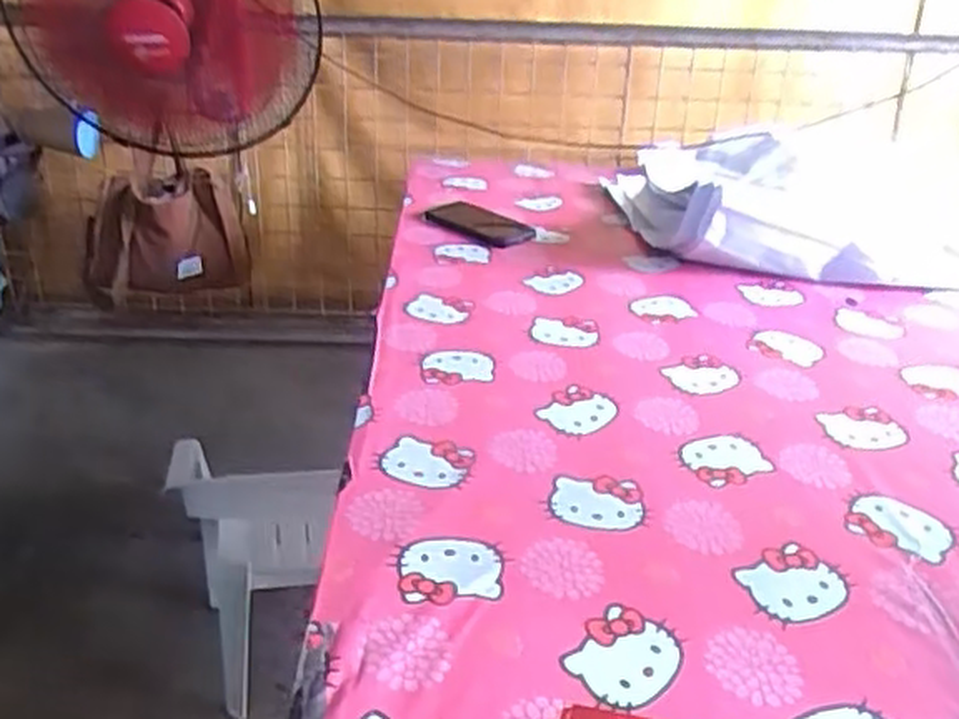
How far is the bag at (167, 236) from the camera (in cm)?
169.8
